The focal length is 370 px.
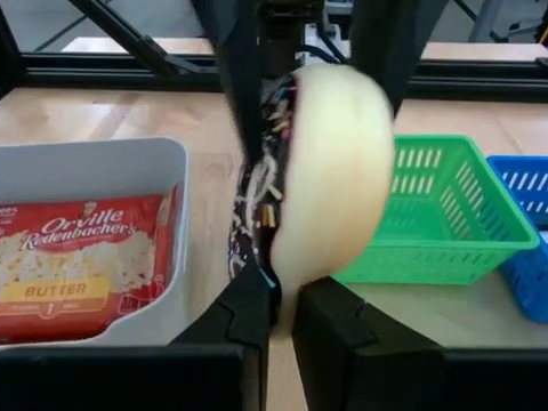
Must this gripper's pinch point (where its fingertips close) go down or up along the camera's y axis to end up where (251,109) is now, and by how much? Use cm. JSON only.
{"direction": "up", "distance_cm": 4.8}

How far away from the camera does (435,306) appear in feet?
0.827

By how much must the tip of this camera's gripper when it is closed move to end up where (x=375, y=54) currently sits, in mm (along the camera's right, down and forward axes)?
(31, -67, 11)

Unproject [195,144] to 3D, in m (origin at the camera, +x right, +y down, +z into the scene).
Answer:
(-0.083, -0.065, 0.385)

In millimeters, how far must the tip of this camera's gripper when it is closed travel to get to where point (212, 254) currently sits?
175

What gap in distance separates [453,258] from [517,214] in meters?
0.048

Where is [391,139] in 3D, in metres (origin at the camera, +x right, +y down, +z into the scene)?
(0.027, -0.015, 0.089)

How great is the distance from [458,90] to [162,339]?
1.417ft

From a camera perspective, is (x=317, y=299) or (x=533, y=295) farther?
(x=533, y=295)

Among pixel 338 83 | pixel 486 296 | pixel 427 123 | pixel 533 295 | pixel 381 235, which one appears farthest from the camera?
pixel 427 123

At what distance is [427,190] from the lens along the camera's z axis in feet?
1.048

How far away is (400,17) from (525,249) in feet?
0.545

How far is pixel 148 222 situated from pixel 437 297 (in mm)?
201

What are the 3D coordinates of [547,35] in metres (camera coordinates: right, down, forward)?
(1.626, -1.015, 2.354)

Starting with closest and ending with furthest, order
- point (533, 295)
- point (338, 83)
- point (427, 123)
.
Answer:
point (338, 83), point (533, 295), point (427, 123)

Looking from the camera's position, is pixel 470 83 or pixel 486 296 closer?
pixel 486 296

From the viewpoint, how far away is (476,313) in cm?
24.9

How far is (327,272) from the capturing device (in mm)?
89

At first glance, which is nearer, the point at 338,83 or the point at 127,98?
the point at 338,83

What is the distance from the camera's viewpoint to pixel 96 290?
0.195 metres

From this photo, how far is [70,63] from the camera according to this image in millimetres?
504

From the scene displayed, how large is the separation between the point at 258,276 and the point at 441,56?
545 millimetres

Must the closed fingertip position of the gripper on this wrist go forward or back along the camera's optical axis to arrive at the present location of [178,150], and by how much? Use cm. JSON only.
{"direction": "forward", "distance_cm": 13.1}

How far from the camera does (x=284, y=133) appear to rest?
0.091 m

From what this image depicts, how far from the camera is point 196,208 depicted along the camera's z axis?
0.314m

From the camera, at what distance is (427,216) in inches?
12.29
